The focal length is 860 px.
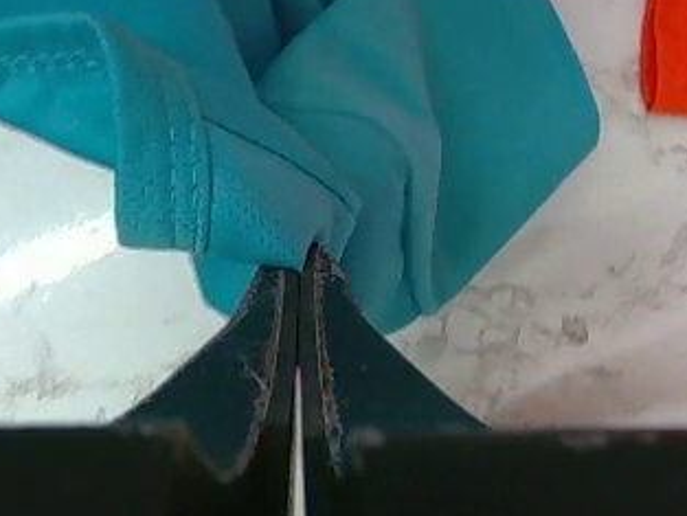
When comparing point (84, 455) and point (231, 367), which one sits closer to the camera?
point (84, 455)

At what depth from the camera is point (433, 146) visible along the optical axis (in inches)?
9.26

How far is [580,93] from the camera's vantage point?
0.957ft

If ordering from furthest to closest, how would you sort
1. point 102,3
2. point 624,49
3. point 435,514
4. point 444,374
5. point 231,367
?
point 444,374, point 624,49, point 102,3, point 231,367, point 435,514

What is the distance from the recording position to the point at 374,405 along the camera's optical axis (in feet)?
0.284

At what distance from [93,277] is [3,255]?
0.102 feet

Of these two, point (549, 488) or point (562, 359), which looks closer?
point (549, 488)

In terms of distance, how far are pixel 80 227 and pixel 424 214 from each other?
0.123 metres

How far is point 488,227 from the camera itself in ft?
0.956

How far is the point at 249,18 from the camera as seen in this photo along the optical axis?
21.8 cm

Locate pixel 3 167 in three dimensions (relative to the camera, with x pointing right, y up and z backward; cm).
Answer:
(-11.4, 3.0, -28.1)

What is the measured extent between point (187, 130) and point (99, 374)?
7.59 inches

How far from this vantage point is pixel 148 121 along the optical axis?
130mm

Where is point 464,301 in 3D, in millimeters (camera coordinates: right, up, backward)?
(44, -15, -317)

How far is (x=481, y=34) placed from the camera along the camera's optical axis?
279mm

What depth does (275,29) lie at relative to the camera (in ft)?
0.753

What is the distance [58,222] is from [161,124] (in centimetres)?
17.2

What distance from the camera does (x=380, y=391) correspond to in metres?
0.090

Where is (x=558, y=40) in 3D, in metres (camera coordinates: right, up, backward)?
(0.073, 0.074, -0.287)

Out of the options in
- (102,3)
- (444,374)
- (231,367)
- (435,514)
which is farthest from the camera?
(444,374)

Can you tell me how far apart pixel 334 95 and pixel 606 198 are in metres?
0.141

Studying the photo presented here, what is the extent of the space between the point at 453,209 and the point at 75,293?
13.2 cm

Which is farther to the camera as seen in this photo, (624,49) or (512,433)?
(624,49)
